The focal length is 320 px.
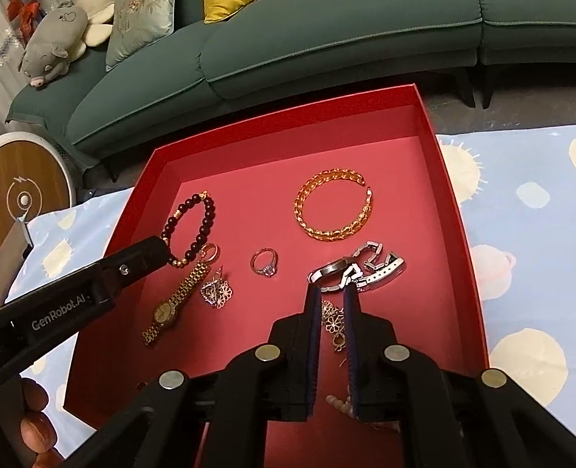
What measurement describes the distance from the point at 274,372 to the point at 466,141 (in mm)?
220

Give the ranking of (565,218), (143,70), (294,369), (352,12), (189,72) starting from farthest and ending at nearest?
(143,70) > (189,72) > (352,12) > (565,218) > (294,369)

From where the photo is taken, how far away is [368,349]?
0.079 m

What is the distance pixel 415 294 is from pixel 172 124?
36.87 inches

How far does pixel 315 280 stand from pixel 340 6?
0.676m

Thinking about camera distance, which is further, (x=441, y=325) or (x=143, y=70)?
(x=143, y=70)

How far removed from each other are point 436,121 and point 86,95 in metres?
1.328

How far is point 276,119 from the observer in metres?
0.235

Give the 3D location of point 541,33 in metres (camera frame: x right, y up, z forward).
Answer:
(0.558, 0.449, 0.423)

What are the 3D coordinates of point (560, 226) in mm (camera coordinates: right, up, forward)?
(168, 1, 141)

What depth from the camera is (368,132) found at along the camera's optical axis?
23.3 cm

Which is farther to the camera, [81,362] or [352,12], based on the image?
[352,12]

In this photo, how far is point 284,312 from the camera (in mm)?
191

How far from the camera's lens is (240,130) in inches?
9.78

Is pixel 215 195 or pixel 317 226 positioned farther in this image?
pixel 215 195

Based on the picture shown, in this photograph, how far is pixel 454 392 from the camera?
6.2 cm

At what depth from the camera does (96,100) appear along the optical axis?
89.9cm

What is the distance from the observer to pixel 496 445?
4.0 cm

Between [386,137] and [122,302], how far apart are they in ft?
0.820

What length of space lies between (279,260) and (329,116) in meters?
0.115

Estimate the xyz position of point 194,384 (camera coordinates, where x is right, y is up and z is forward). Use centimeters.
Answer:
(-2.4, -3.8, 7.0)

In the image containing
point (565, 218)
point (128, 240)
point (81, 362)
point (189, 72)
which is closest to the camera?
point (565, 218)

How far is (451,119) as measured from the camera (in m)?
0.741
